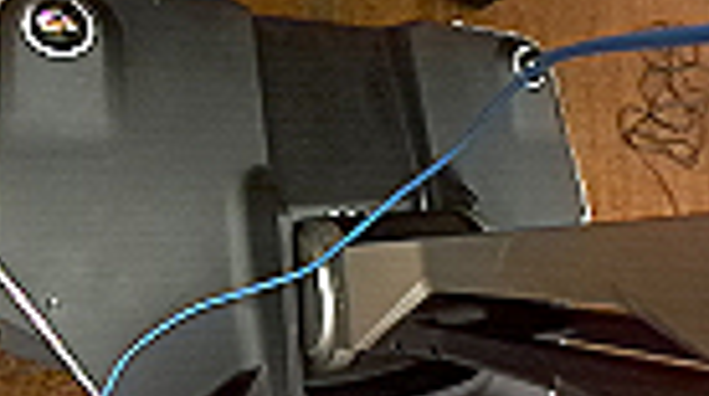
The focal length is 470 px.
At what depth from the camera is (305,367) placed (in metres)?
0.409

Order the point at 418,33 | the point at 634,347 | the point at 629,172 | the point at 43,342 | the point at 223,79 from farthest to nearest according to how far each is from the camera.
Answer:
the point at 629,172, the point at 418,33, the point at 223,79, the point at 43,342, the point at 634,347

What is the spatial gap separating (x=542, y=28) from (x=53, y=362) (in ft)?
3.578

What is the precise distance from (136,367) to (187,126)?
211 mm

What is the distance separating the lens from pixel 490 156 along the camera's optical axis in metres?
0.567

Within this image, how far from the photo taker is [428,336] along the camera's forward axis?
0.960 ft

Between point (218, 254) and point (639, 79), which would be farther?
point (639, 79)

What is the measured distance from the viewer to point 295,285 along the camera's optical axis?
38.2 cm

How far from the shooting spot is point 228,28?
1.479ft

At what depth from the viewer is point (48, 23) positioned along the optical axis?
1.231 feet

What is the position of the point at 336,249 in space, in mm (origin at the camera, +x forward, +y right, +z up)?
(331, -13, -37)

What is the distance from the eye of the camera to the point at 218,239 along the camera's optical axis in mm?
414

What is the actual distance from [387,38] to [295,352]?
390 mm

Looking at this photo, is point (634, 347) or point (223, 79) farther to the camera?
point (223, 79)

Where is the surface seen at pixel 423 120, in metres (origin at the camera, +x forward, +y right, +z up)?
(0.536, 0.079, 0.088)

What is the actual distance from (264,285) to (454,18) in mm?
782

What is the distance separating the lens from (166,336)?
0.388 m

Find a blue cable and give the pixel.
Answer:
[413,187]
